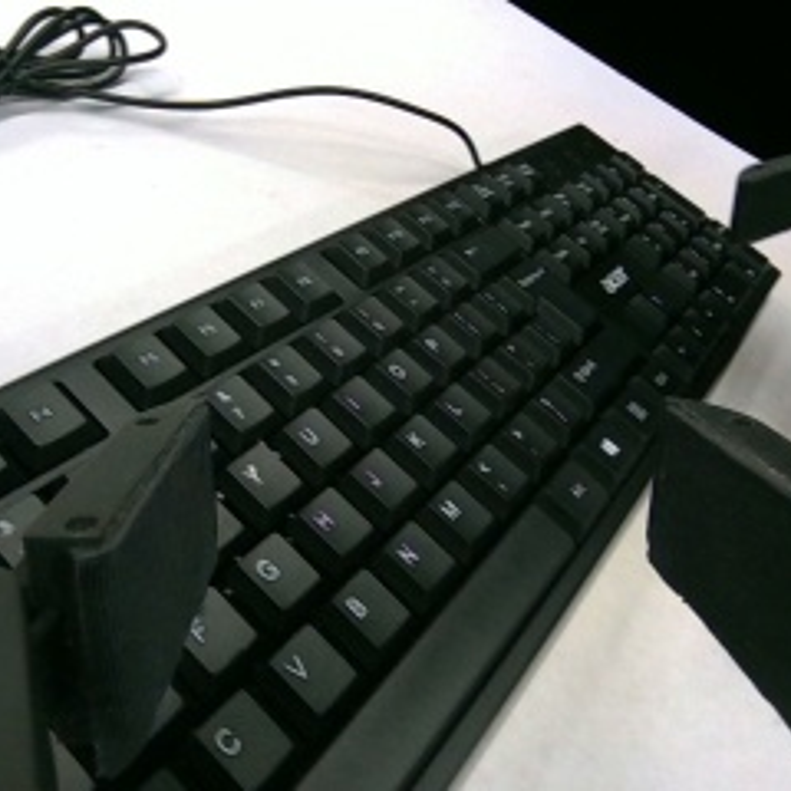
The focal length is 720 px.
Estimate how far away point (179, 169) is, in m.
0.27
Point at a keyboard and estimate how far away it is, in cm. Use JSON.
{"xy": [436, 367], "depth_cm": 21.2}
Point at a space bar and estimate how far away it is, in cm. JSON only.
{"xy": [377, 753], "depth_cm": 13.9}
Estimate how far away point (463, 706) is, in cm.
15.2
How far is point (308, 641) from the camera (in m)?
0.15
